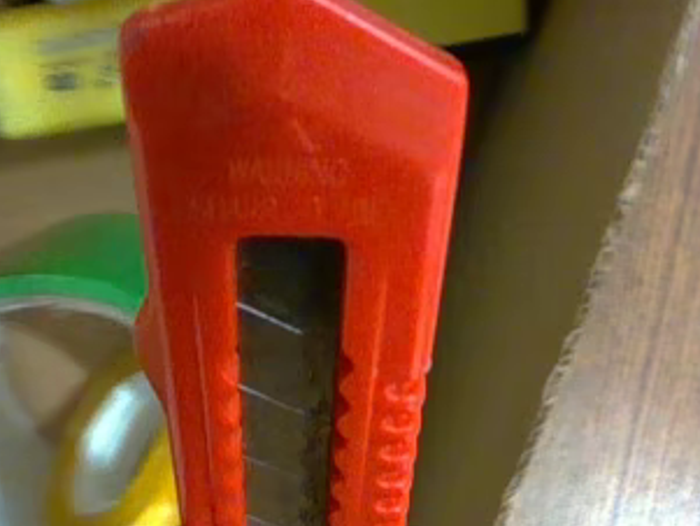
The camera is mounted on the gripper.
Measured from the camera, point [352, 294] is 6.5 centimetres away.
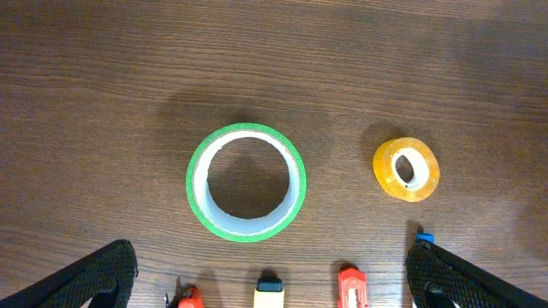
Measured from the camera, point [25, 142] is 25.0 centimetres away.
